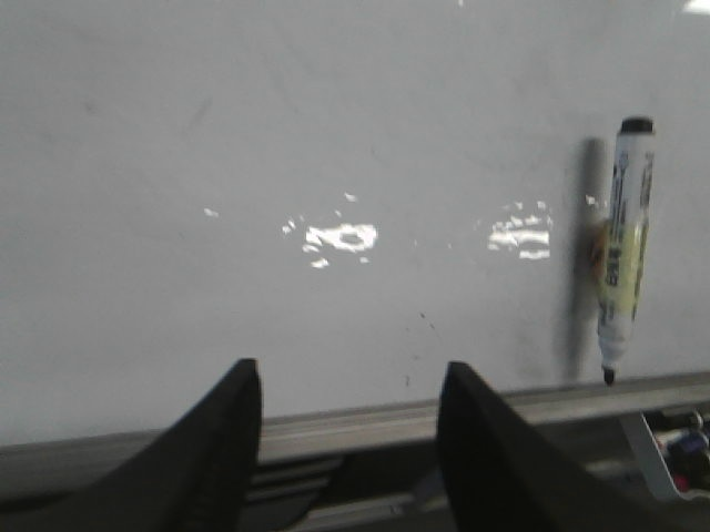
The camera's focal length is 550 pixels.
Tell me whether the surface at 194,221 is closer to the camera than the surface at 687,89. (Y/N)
Y
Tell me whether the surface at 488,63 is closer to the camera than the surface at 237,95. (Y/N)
N
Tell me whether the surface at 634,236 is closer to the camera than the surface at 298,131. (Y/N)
N
